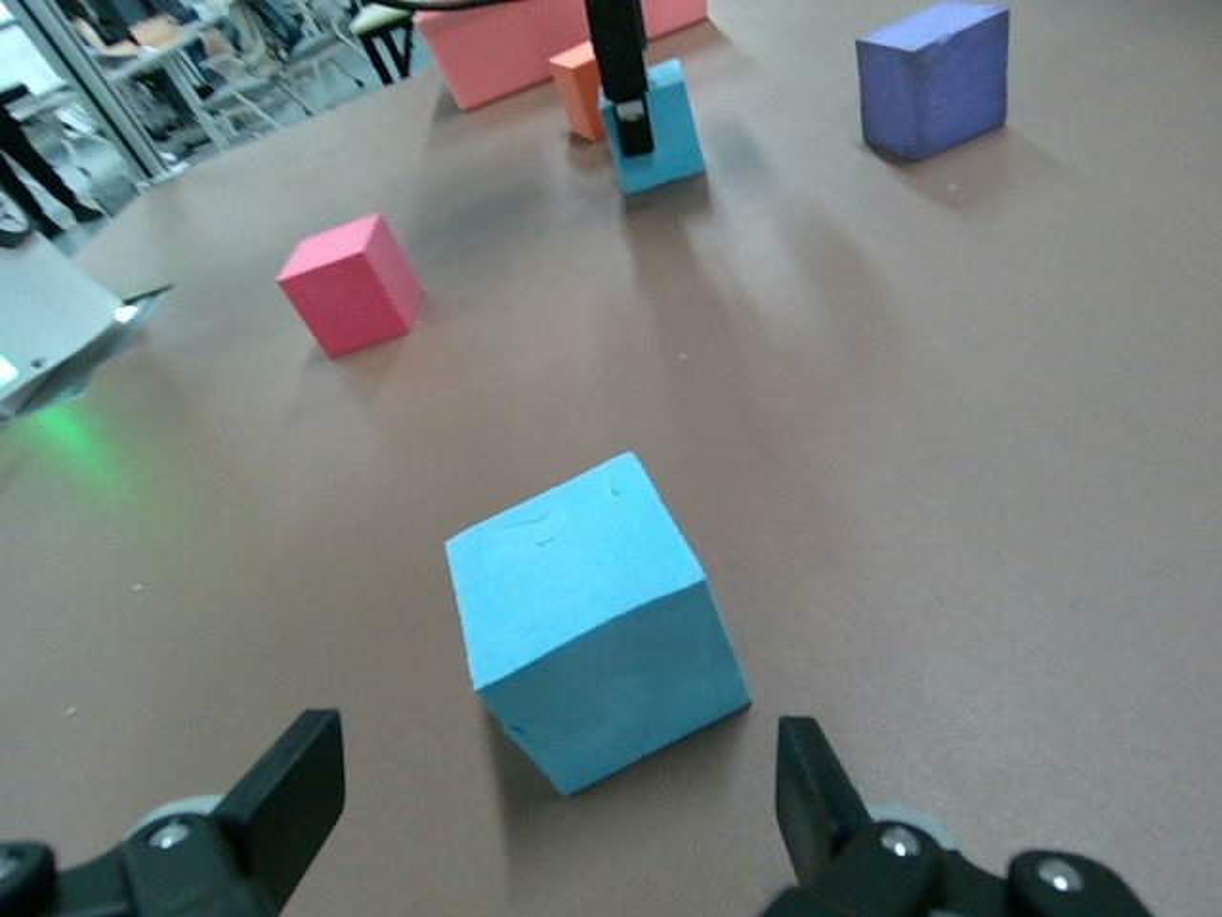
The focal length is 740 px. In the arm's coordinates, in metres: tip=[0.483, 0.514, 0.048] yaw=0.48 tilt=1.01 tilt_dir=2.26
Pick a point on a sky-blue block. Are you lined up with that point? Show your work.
Sky-blue block: pixel (600, 654)
Where the gripper would land if lowered vertically: (643, 836)
Gap right in the picture ≈ 0.005 m (measured in the arm's xy plane; from this camera angle, the point appears left of the landing spot)
Gap up in the picture ≈ 0.023 m
Picture right, in the arm's axes = (cos(yaw), sin(yaw)) = (cos(0.48), sin(0.48)) = (0.887, 0.462)
Picture up, in the arm's axes = (-sin(yaw), cos(yaw)) = (-0.462, 0.887)
Move = gap right × picture right + gap up × picture up = 0.005 × (0.887, 0.462) + 0.023 × (-0.462, 0.887) = (-0.006, 0.023) m
Target = tip + move = (0.483, 0.514) + (-0.006, 0.023) = (0.477, 0.537) m
Length of the move = √((-0.006)² + 0.023²) = 0.024 m
Lined up (within 0.02 m)? 0.024 ≥ 0.02, so no
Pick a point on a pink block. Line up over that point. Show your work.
Pink block: pixel (350, 281)
Where the gripper would land if lowered vertically: (643, 836)
Gap right in the picture ≈ -0.157 m
Gap up in the picture ≈ 0.330 m
Picture right, in the arm's axes = (cos(yaw), sin(yaw)) = (cos(0.48), sin(0.48)) = (0.887, 0.462)
Picture up, in the arm's axes = (-sin(yaw), cos(yaw)) = (-0.462, 0.887)
Move = gap right × picture right + gap up × picture up = -0.157 × (0.887, 0.462) + 0.330 × (-0.462, 0.887) = (-0.292, 0.220) m
Target = tip + move = (0.483, 0.514) + (-0.292, 0.220) = (0.191, 0.734) m
Length of the move = √((-0.292)² + 0.220²) = 0.366 m
Lined up to begin with (within 0.02 m)? 0.366 ≥ 0.02, so no
